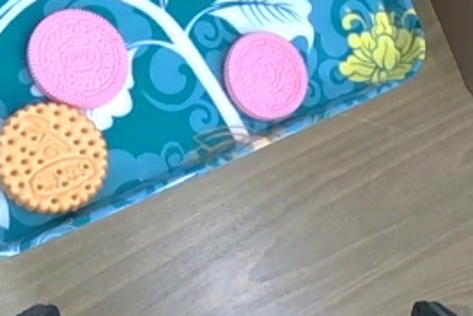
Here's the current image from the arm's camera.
**is one of the small round cookies less than 3.4 centimetres across
(yes/no)**
no

**To bring the teal flower-print tray located at (167, 134) to the small round cookies, should the robot move it toward the left or the right side of the image?**
left

**Ignoring left and right, is the small round cookies up or down from the teal flower-print tray located at (167, 134) in the picture?**
up

